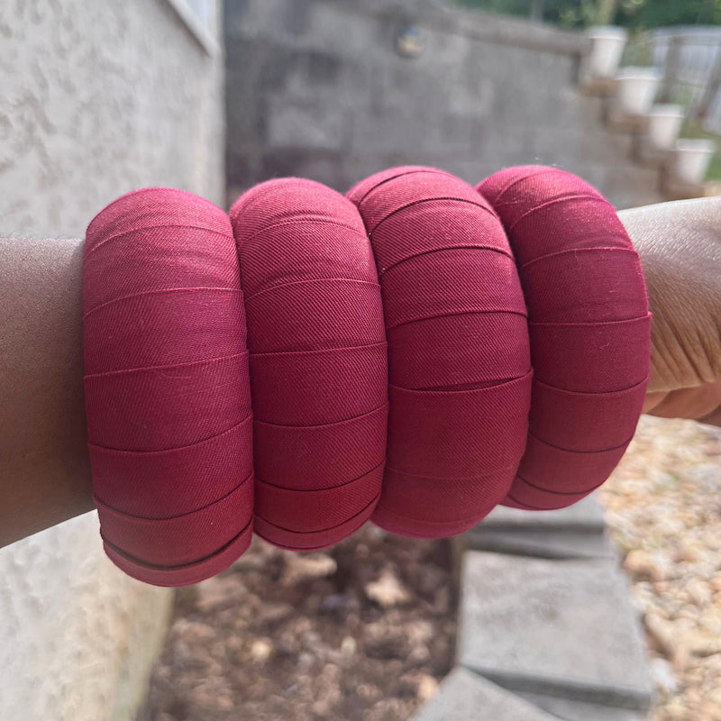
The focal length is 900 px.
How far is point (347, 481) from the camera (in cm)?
63.0
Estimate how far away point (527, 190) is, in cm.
66.1
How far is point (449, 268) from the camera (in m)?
0.63
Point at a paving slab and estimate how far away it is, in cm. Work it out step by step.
Pixel: (553, 628)
Edge pixels: (461, 588), (649, 673)
Size in pixels = √((649 - 461)² + (673 - 588)²) = 206 px
Physical size ≈ 24.0 cm
Depth = focal length × physical size / size in pixels = 900 × 24.0 / 206 = 104.9 cm
